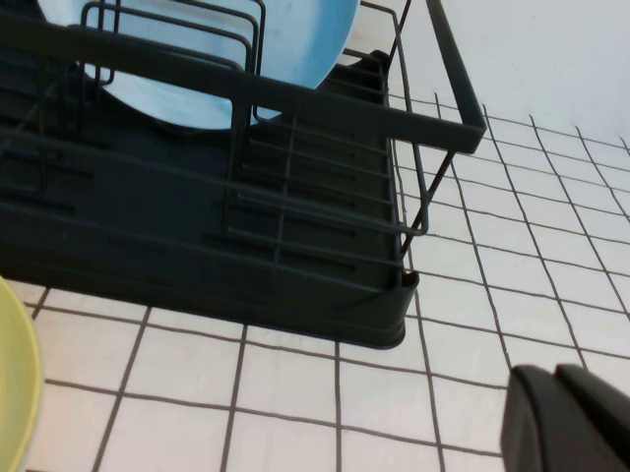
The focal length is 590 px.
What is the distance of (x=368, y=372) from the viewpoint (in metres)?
0.285

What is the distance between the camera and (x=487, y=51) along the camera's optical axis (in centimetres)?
51.3

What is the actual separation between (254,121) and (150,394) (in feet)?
0.672

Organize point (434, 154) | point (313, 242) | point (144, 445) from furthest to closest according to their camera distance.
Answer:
1. point (434, 154)
2. point (313, 242)
3. point (144, 445)

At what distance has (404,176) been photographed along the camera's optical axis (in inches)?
16.69

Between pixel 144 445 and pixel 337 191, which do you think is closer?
pixel 144 445

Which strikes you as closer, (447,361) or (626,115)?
(447,361)

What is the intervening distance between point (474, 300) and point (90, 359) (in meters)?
0.212

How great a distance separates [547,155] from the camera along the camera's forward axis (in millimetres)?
506

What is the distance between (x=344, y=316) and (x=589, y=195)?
11.29 inches

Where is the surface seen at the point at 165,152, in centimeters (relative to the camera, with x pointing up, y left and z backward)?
(5.3, 8.3, -35.1)

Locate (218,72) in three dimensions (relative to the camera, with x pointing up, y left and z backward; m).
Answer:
(0.058, 0.030, -0.202)

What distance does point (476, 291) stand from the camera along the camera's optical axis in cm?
35.4

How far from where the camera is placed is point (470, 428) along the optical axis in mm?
278

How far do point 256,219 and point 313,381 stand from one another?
0.098 metres

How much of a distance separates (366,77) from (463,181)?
117 millimetres

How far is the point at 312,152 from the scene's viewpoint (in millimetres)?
392

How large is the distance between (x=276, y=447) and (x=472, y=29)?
39.4cm

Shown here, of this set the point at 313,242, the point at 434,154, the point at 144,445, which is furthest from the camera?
the point at 434,154

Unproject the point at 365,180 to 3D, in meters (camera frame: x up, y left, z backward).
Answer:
(0.041, -0.038, -0.387)

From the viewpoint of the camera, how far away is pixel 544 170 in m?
0.487

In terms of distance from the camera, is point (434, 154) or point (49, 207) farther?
point (434, 154)

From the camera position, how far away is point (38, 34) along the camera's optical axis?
0.641 feet
